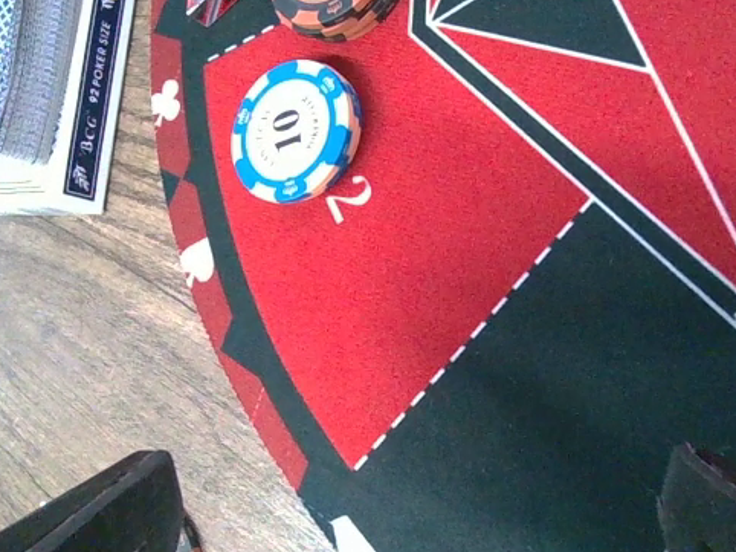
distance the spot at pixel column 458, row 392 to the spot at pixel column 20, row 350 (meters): 0.183
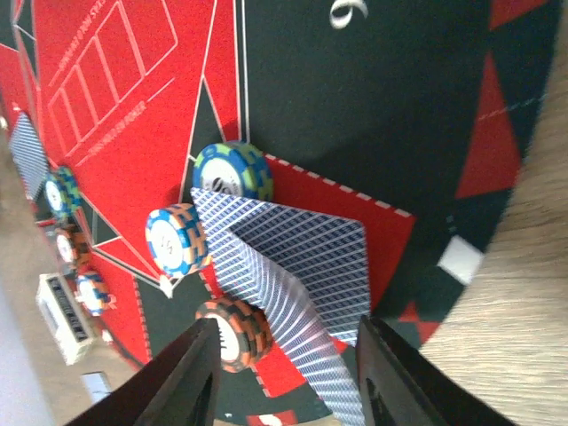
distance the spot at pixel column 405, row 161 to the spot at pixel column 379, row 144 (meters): 0.011
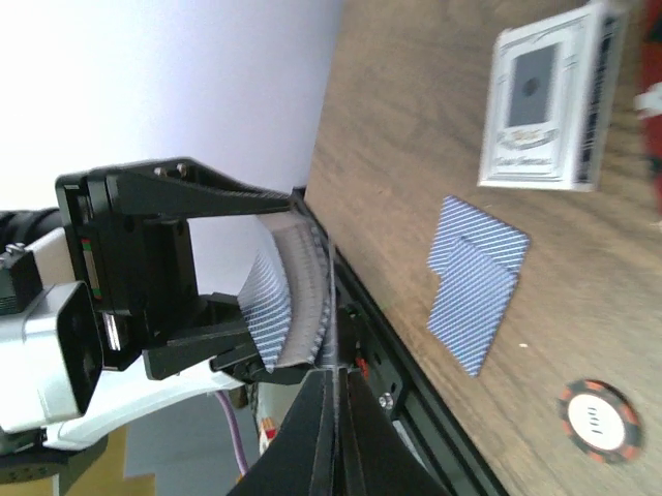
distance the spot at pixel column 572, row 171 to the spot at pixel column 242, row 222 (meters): 0.546
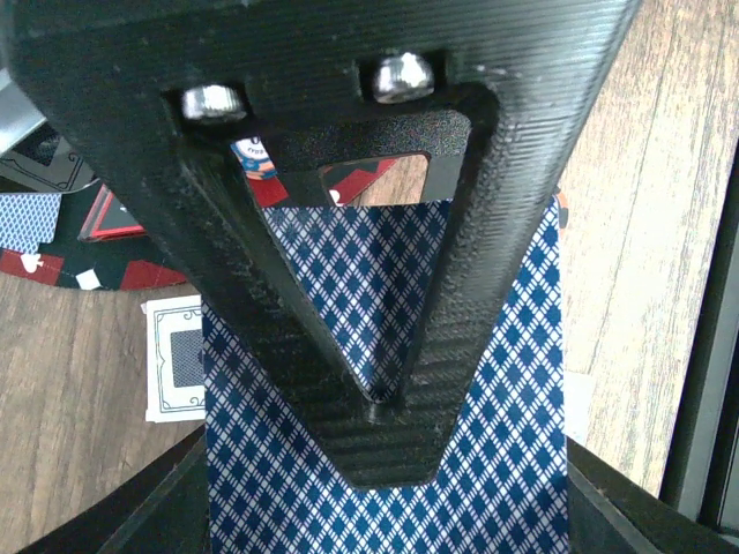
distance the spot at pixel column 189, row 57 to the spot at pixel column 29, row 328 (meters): 0.302
